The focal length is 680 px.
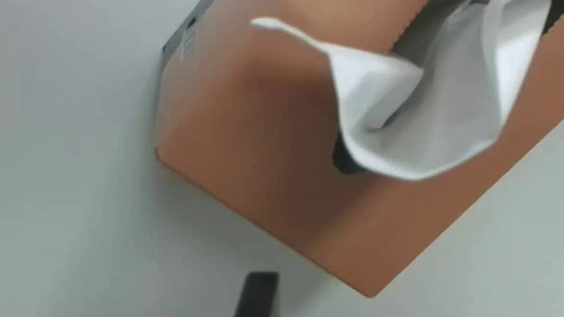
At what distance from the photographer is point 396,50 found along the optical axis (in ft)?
0.810

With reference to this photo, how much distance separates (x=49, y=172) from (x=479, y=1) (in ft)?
0.851

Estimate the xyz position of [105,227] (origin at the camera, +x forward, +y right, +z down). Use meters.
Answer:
(0.415, -0.104, 0.042)

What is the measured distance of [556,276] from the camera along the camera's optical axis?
48.0 centimetres

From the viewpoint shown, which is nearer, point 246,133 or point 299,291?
point 246,133

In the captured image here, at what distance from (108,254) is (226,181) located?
18.8 cm

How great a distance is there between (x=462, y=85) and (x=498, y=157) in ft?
0.324

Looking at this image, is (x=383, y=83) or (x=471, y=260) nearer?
(x=383, y=83)

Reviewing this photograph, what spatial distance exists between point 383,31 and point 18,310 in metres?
0.312

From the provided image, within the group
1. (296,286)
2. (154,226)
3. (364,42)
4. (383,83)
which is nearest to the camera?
(383,83)

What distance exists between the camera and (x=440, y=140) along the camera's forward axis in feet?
0.576

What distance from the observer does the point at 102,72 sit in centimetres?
37.2

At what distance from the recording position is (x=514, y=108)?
0.269 meters

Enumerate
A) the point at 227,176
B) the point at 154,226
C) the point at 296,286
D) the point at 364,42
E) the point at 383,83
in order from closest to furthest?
the point at 383,83 → the point at 364,42 → the point at 227,176 → the point at 154,226 → the point at 296,286

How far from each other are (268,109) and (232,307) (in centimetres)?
23.8

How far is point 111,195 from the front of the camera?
15.97 inches

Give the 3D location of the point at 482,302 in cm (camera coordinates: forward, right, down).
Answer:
(48.4, 14.7, 10.5)

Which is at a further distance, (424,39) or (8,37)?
(8,37)

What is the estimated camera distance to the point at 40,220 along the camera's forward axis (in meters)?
0.407

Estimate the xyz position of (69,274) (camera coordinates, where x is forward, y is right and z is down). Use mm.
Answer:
(428, -130, 72)

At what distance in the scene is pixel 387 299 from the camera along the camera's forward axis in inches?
18.53

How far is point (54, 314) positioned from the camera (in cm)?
44.0

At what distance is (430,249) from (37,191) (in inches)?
9.78
